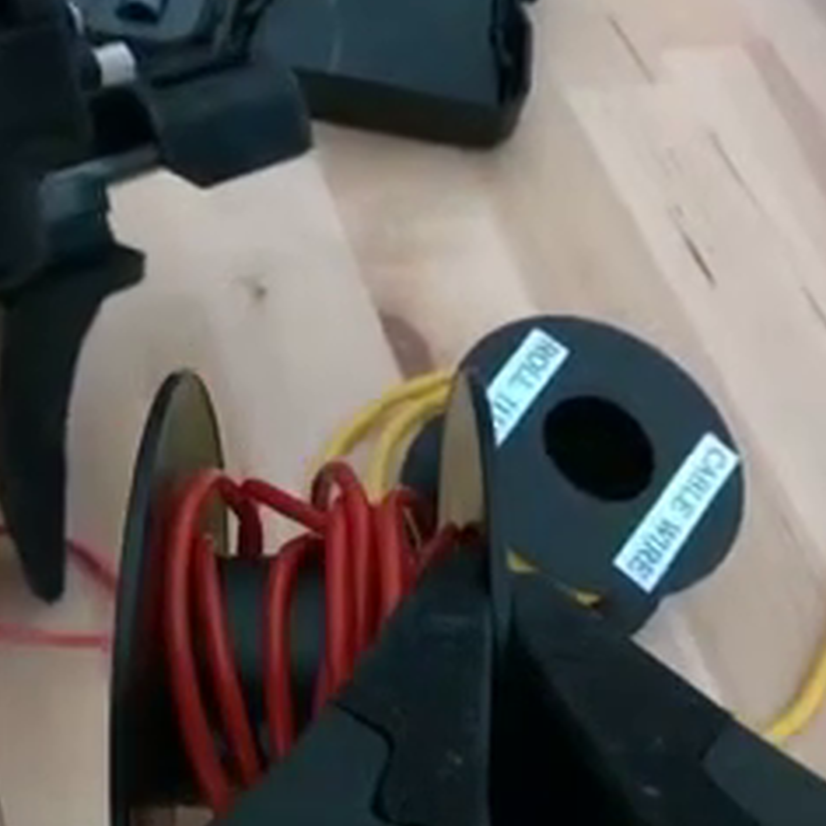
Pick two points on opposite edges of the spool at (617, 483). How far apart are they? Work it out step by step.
Physical size: about 6.6 cm
Edge pixels: (489, 338), (703, 579)
Size in pixels = sqrt((703 - 489)^2 + (579 - 338)^2) = 322 px
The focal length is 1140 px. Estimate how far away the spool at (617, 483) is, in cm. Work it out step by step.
Depth = focal length * physical size / size in pixels = 1140 * 6.6 / 322 = 23.4 cm
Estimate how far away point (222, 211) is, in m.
0.312
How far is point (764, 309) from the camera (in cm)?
32.5
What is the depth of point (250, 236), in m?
0.309
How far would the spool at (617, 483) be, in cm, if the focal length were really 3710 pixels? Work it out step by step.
Depth = focal length * physical size / size in pixels = 3710 * 6.6 / 322 = 76.0 cm
